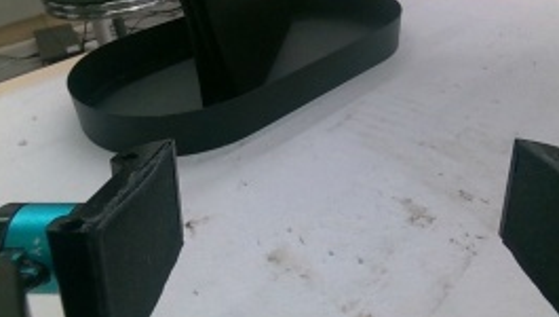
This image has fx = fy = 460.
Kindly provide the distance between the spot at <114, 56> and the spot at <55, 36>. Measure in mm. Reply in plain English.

The 3D distance between the spot at <114, 56> and the spot at <55, 36> comes to 2024 millimeters.

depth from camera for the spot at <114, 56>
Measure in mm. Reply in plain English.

The spot at <114, 56> has a depth from the camera of 375 millimeters.

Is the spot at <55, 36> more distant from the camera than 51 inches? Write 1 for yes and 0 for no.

1

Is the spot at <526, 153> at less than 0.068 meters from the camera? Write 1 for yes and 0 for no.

0

